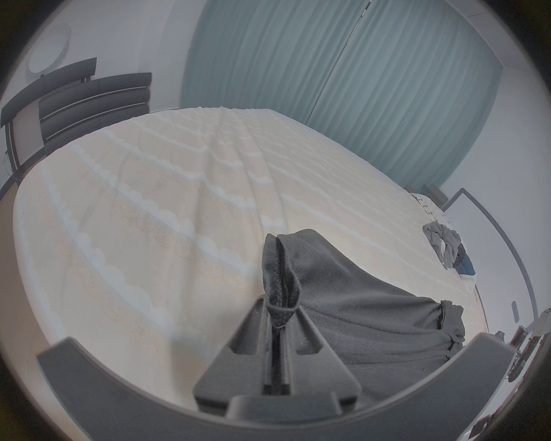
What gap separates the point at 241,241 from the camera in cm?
15.5

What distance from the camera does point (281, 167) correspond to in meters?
0.305

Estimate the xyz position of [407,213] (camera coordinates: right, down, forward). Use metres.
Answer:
(0.618, -0.034, 0.544)

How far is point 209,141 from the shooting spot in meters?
0.265

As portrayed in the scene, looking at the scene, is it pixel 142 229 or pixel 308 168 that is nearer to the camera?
pixel 142 229

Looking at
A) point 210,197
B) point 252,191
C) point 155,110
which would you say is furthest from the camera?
point 155,110

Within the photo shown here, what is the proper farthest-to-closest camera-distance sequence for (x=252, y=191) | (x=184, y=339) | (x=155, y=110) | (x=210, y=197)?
(x=155, y=110) > (x=252, y=191) > (x=210, y=197) > (x=184, y=339)

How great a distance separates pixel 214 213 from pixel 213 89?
1916mm

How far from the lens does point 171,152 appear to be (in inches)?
8.07

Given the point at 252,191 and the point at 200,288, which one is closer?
the point at 200,288

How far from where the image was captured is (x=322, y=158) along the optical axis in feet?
1.608

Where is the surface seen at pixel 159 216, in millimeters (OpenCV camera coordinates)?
(-119, -5, 132)

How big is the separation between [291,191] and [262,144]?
189 mm

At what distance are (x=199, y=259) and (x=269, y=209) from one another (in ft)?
0.356

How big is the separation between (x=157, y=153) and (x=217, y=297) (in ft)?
0.782

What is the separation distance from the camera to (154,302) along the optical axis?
0.275 feet

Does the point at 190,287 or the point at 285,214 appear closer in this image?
the point at 190,287

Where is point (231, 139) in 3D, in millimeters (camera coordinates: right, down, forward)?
(-99, -190, 314)

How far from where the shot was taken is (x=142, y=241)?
109 mm

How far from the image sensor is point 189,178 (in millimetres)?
177

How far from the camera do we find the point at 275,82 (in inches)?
43.74

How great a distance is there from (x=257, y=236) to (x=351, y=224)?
0.645ft

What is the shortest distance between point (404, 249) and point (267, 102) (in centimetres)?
162.9
